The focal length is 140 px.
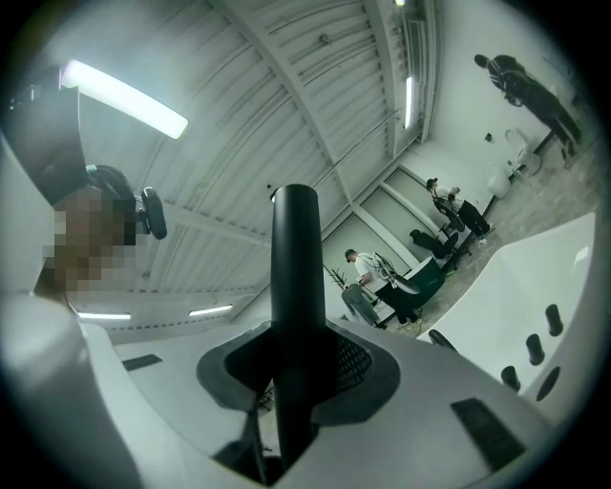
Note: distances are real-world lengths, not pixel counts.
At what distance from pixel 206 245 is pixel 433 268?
3.636 metres

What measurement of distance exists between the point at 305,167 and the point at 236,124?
44.06 inches

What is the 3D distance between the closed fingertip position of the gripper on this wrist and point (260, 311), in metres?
4.445

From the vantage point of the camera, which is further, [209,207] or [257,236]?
[257,236]

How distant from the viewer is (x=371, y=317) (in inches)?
97.25

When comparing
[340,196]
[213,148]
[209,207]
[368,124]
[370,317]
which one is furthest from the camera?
[340,196]

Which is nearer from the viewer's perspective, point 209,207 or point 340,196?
point 209,207

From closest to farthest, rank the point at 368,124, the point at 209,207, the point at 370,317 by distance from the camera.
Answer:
the point at 209,207, the point at 368,124, the point at 370,317

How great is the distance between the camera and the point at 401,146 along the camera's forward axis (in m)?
2.668

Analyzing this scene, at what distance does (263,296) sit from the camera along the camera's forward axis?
397.2 cm

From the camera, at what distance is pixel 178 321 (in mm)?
2734

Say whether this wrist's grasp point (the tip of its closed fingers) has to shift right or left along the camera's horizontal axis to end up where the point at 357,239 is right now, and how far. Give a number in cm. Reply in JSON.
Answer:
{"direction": "right", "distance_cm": 125.0}

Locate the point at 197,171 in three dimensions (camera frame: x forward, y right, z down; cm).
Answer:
(115.1, -106.9, -75.2)

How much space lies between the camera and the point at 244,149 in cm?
129.5

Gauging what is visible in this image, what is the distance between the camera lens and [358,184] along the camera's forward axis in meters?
3.132

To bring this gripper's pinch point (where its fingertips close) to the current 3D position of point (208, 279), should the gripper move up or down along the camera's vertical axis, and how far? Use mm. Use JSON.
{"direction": "down", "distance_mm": 577}

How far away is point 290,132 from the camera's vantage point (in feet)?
4.676

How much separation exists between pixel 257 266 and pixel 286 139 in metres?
2.605

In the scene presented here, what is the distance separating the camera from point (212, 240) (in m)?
1.895

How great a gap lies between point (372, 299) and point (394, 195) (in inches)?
93.98

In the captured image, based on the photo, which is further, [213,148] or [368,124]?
[368,124]

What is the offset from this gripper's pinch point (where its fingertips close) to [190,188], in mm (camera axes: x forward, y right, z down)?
(1121, -1188, -664)

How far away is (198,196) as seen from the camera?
1.341 meters

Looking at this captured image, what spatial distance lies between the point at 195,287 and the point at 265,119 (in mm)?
2933

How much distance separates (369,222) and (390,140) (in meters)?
1.853

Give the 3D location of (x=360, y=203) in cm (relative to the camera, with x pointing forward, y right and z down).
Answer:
(329.3, 136.8, -103.6)

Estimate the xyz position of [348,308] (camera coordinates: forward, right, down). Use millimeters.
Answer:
(2696, 900, 1234)
